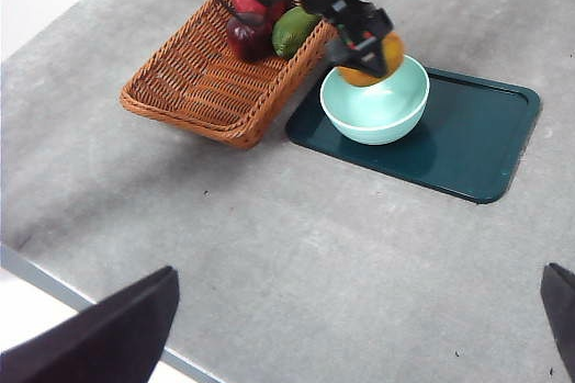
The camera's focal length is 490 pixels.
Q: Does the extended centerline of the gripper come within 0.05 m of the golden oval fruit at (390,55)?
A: Yes.
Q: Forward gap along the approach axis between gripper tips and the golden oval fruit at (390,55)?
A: 0.390 m.
